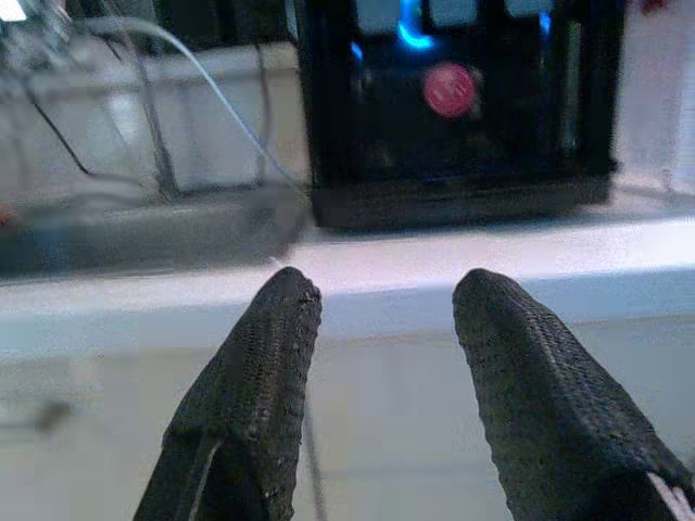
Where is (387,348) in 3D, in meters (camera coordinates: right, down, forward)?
(0.027, 0.064, 0.322)

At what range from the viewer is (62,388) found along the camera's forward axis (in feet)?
1.107

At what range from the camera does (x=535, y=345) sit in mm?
70

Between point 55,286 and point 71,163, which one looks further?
point 71,163

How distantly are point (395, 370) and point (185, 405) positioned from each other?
27.6 centimetres

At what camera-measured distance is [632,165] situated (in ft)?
1.569

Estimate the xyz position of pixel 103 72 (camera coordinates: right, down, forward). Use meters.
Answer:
(-0.421, -0.323, 0.740)

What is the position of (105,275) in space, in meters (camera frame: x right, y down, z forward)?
(-0.207, 0.012, 0.368)

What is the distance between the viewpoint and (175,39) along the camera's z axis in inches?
26.42

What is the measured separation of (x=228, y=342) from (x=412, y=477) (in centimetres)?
34.6

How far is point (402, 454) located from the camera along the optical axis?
35.9 centimetres

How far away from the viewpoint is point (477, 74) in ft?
1.427

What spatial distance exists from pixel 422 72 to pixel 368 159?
0.101 m

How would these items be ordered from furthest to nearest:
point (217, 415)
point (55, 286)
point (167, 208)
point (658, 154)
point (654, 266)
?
point (167, 208), point (658, 154), point (55, 286), point (654, 266), point (217, 415)

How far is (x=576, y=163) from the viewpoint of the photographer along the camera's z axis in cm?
41.9

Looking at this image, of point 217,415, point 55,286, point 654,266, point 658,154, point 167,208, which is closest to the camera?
point 217,415

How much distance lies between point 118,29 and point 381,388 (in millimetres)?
679

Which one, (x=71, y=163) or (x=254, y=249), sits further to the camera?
(x=71, y=163)

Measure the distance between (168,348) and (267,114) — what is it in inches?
22.40

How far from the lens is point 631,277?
29.3 cm

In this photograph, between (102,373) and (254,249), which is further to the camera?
(254,249)

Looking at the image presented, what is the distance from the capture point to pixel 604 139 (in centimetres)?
41.0

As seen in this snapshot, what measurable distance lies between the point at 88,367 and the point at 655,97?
1.873ft
